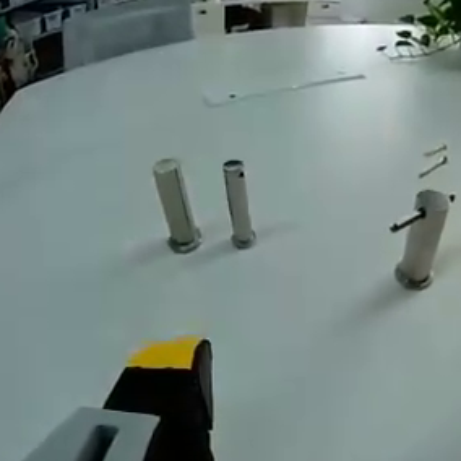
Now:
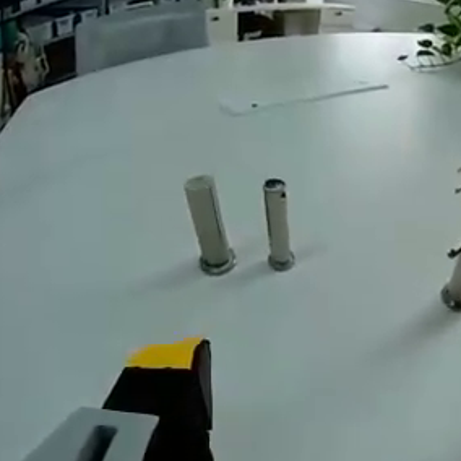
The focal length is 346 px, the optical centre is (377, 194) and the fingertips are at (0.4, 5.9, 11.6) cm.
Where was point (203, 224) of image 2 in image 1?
[171, 205]
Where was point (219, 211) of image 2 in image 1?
[185, 191]
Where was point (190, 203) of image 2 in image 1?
[158, 185]
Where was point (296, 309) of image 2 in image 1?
[255, 284]
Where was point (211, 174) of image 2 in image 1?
[178, 157]
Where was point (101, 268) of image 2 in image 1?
[80, 251]
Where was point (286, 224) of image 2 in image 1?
[246, 203]
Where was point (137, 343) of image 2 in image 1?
[128, 335]
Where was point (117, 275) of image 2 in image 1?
[94, 257]
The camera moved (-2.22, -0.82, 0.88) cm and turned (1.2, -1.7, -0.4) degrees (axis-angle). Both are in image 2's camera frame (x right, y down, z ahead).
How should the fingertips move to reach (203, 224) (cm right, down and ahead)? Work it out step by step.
Match in image 1: (171, 205)
Lens distortion: too large to triangulate
Estimated depth ≈ 19.1 cm
Right of the camera ≈ -10.6 cm
Down from the camera ≈ 1.8 cm
Offset = (right, down, depth) - fingertips = (-10.6, 1.8, 19.1) - (0.4, 5.9, 11.6) = (-11.0, -4.1, 7.5) cm
If I closed now, would that point be between the fingertips? no
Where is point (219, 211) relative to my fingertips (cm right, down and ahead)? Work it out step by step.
Match in image 1: (185, 191)
Lens distortion: too large to triangulate
Estimated depth ≈ 19.6 cm
Right of the camera ≈ -9.7 cm
Down from the camera ≈ 1.0 cm
Offset = (right, down, depth) - fingertips = (-9.7, 1.0, 19.6) - (0.4, 5.9, 11.6) = (-10.1, -4.9, 8.0) cm
If I closed now, would that point be between the fingertips? no
